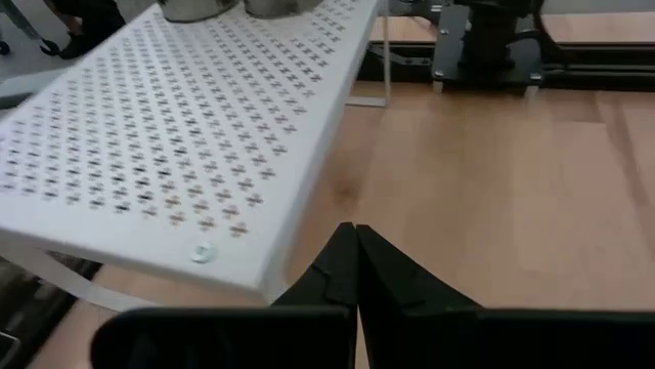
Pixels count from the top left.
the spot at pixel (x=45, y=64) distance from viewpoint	2737 mm
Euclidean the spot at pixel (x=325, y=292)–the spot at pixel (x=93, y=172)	170 mm
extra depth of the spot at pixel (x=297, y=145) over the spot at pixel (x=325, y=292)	105 mm
